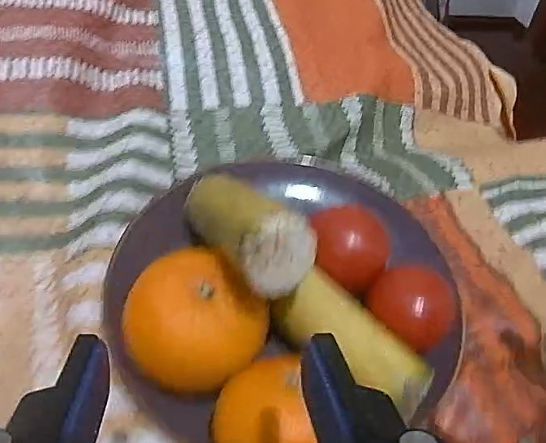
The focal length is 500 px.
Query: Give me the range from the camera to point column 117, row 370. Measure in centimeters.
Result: 22.3 centimeters
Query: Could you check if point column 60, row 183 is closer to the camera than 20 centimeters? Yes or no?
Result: no
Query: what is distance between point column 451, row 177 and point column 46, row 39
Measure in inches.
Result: 12.5 inches
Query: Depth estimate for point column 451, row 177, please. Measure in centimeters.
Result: 35.6 centimeters
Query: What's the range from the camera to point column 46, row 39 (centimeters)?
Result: 32.8 centimeters
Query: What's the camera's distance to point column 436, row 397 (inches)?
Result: 9.2 inches
